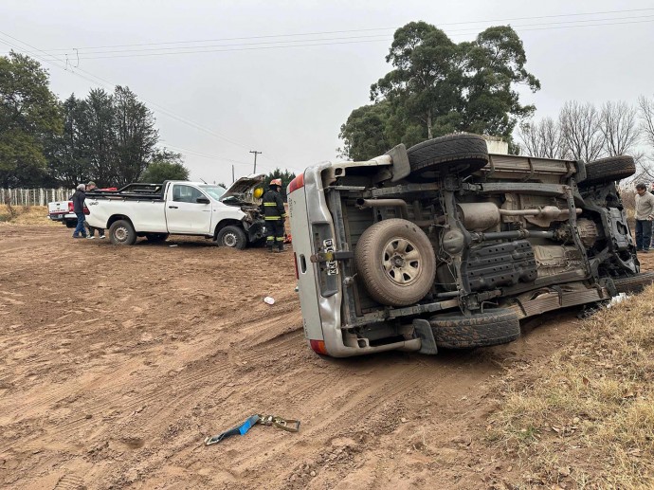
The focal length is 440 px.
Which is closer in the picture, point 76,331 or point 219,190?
point 76,331

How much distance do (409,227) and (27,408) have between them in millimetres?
3552

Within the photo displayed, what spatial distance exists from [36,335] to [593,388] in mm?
5837

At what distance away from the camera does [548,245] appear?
5137mm

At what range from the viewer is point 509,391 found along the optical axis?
10.3 feet

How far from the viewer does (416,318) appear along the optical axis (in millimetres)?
3895

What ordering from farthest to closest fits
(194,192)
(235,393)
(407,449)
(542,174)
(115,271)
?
(194,192) > (115,271) > (542,174) > (235,393) > (407,449)

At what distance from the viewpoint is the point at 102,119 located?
50.4 m

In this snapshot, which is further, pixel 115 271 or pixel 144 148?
pixel 144 148

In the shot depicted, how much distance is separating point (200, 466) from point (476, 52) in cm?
2974

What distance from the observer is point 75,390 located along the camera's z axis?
3.94 m

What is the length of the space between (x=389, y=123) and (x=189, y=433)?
2964 cm

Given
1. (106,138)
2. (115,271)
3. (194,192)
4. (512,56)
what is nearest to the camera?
(115,271)

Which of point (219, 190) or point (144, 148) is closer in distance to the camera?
point (219, 190)

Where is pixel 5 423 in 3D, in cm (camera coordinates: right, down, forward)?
(-249, 138, 338)

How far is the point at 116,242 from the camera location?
1188 centimetres

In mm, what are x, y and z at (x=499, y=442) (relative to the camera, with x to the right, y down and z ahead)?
(998, 1144, 2535)

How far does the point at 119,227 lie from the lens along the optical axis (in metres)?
11.9

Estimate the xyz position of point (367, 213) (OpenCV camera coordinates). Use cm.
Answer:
(38, -30, 413)

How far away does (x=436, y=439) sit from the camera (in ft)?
9.06

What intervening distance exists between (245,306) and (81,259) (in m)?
5.27

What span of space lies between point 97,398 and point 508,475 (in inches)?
130

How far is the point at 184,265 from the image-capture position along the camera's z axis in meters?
9.21
